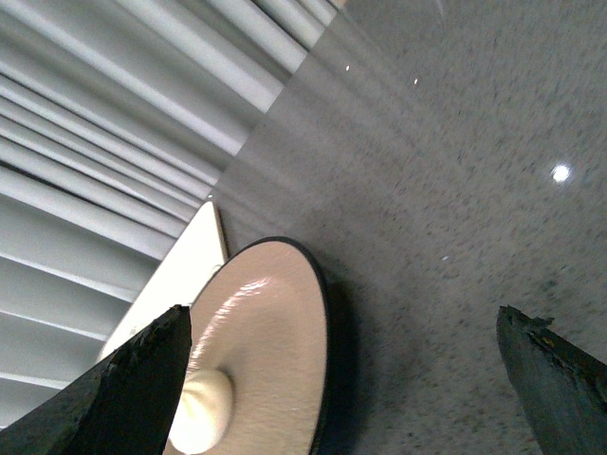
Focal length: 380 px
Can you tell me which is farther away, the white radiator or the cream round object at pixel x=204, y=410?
The white radiator.
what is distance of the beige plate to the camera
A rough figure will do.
~31 cm.
